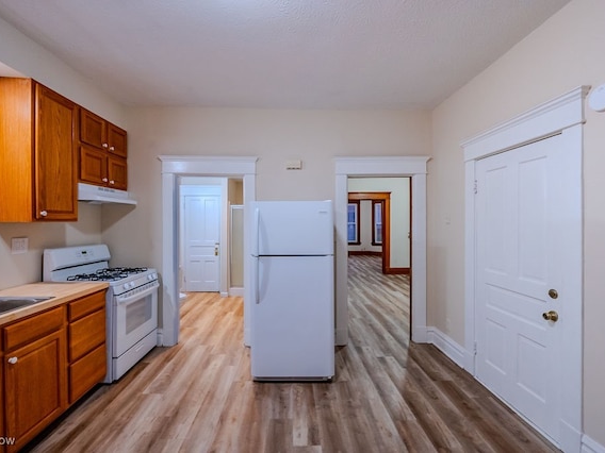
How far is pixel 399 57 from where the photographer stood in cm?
248

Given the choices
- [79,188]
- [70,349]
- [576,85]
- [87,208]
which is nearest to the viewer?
[576,85]

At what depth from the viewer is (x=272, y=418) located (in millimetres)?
2223

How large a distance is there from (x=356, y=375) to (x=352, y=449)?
954 mm

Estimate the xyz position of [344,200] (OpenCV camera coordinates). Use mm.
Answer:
(482, -301, 3574)

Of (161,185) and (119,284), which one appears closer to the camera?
(119,284)

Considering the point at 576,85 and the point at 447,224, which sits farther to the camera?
the point at 447,224

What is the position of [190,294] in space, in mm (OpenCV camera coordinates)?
(-2151, 1292, 5881)

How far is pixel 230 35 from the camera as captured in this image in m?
2.15

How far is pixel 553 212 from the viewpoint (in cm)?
200

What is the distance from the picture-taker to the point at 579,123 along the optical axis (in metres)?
1.79

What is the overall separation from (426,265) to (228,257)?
3592mm

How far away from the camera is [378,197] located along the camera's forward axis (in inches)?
341

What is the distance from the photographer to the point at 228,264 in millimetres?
5835

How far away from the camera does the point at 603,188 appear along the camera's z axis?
1.69 meters

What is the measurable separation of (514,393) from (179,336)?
3.39 m

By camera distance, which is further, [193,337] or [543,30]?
[193,337]

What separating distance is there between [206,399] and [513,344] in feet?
7.92

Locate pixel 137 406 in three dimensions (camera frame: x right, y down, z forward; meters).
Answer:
(-1.25, 1.37, 2.32)

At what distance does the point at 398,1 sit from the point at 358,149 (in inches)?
72.1

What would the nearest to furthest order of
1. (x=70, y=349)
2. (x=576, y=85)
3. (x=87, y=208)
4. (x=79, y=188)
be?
(x=576, y=85) < (x=70, y=349) < (x=79, y=188) < (x=87, y=208)

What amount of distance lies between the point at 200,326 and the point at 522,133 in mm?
4012

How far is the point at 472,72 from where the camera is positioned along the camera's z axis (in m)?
2.74
